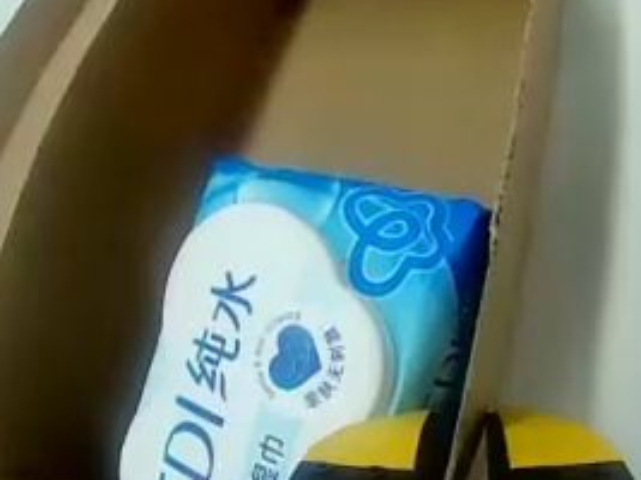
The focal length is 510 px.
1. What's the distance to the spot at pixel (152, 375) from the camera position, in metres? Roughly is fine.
approximately 0.15 metres
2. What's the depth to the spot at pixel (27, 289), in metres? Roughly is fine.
approximately 0.16 metres
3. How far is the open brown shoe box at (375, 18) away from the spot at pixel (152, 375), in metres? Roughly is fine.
approximately 0.19 metres
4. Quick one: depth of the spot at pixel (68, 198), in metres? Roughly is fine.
approximately 0.17 metres
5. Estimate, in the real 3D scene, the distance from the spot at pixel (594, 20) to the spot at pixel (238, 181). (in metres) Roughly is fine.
approximately 0.17 metres
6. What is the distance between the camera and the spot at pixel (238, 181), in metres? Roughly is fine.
approximately 0.16 metres
